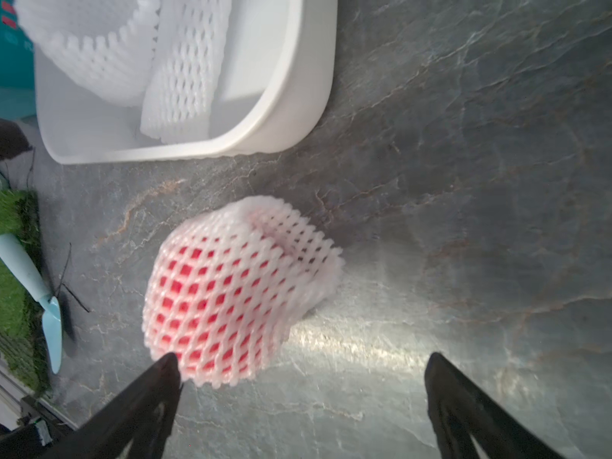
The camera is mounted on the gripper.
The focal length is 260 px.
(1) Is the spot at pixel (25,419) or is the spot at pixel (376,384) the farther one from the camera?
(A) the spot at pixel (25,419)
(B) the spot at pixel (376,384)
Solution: A
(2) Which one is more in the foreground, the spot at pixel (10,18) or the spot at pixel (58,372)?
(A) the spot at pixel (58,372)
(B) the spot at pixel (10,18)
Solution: B
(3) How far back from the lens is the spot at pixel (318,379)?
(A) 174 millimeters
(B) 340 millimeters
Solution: A
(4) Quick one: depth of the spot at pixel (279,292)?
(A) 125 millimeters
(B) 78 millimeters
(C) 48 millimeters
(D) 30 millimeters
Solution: A
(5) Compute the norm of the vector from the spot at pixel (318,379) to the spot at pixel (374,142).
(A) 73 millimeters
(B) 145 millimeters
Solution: B
